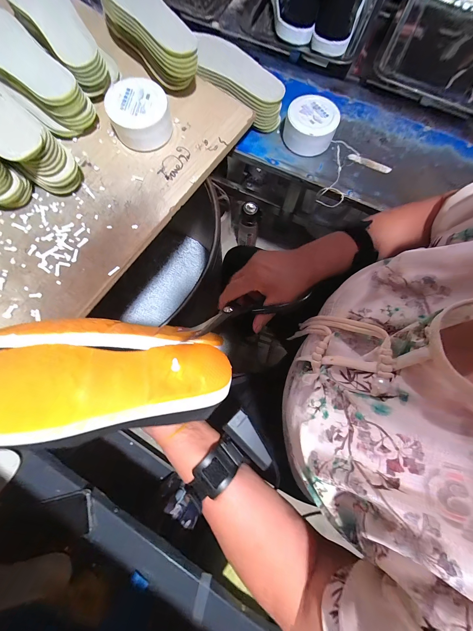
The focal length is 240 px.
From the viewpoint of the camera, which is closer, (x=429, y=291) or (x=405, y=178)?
(x=429, y=291)

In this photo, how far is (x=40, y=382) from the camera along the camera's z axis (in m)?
0.198

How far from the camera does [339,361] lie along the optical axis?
0.220 m

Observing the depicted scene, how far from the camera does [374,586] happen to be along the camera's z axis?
160 mm

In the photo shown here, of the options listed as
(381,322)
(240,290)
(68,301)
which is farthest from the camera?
(68,301)

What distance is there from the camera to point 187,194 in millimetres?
438

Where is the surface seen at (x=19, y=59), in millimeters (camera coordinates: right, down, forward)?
(-421, -496, 457)

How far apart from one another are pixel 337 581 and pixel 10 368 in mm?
327

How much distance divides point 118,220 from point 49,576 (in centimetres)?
67.6

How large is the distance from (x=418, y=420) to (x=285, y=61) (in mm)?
772

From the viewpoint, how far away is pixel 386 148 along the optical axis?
20.37 inches

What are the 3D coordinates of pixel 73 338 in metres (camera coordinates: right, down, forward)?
(-0.171, 0.024, 0.248)

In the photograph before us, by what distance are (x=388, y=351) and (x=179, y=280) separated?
80.7 cm

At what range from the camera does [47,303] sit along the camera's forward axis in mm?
376

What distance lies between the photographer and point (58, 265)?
0.387 m

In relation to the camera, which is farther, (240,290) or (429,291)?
(240,290)

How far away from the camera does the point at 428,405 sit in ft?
0.510

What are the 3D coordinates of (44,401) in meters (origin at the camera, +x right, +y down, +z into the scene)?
(-0.154, 0.069, 0.188)

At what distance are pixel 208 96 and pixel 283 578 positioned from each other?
78.4 centimetres

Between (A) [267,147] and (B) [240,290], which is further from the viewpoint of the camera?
(A) [267,147]

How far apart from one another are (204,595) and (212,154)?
848 millimetres

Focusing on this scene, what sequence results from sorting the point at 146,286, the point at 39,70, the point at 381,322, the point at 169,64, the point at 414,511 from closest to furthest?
the point at 414,511
the point at 381,322
the point at 169,64
the point at 39,70
the point at 146,286

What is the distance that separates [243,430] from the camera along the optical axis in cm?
26.8
